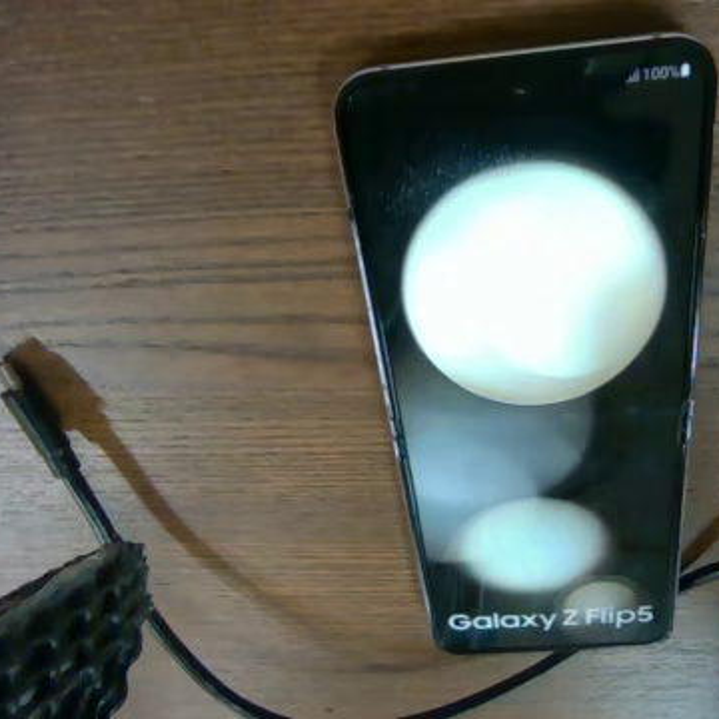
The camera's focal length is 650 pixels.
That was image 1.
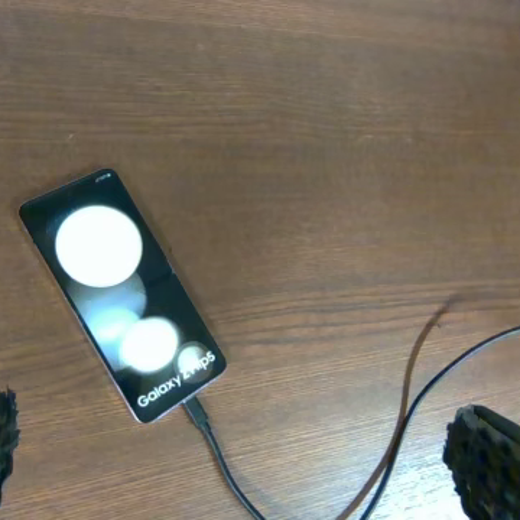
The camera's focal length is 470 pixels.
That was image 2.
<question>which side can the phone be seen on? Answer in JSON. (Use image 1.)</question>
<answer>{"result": "right"}</answer>
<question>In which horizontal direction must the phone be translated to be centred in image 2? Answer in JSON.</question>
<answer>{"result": "right"}</answer>
